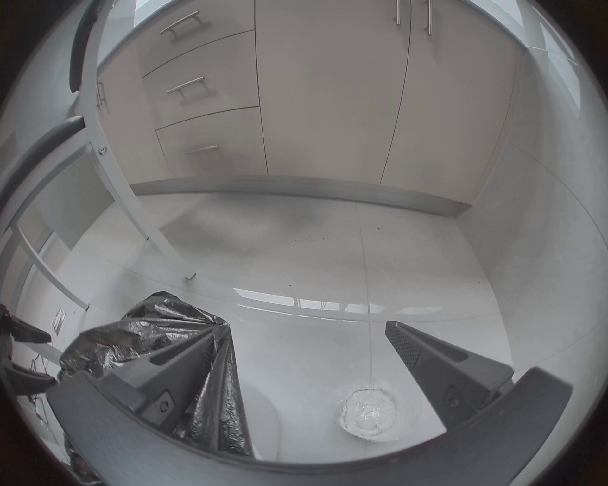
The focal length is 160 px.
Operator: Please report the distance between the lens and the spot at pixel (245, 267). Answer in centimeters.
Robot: 41.6
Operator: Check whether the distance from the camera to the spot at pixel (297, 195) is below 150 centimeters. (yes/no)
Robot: Yes.
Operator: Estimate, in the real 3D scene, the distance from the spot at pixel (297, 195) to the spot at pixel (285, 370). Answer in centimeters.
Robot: 57.5
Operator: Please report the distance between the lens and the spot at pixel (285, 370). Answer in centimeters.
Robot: 26.0
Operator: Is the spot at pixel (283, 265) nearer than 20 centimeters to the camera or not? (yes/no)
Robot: No.
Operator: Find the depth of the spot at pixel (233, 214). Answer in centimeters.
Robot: 56.2
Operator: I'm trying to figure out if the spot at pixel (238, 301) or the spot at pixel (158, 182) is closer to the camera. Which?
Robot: spot at pixel (238, 301)
